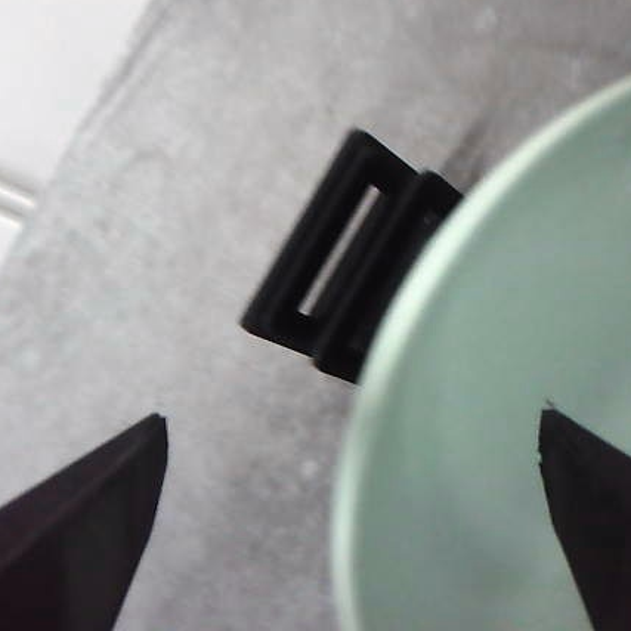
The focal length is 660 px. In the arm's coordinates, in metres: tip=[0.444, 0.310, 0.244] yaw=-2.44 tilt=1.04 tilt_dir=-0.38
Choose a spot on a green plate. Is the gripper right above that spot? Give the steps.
Green plate: pixel (599, 282)
Where the gripper would land: (529, 494)
Gap right in the picture: about 0.028 m
Gap up in the picture: about 0.052 m
Picture right, in the arm's axes = (cos(yaw), sin(yaw)) = (cos(-2.44), sin(-2.44)) = (-0.764, -0.645)
Picture up, in the arm's axes = (-sin(yaw), cos(yaw)) = (0.645, -0.764)
Move = gap right * picture right + gap up * picture up = 0.028 * (-0.764, -0.645) + 0.052 * (0.645, -0.764) = (0.012, -0.058) m
Goal = tip + move = (0.444, 0.310) + (0.012, -0.058) = (0.456, 0.252) m
Distance to move = sqrt(0.012^2 + (-0.058)^2) = 0.059 m
Lined up (within 0.02 m)? 0.059 >= 0.02, so no
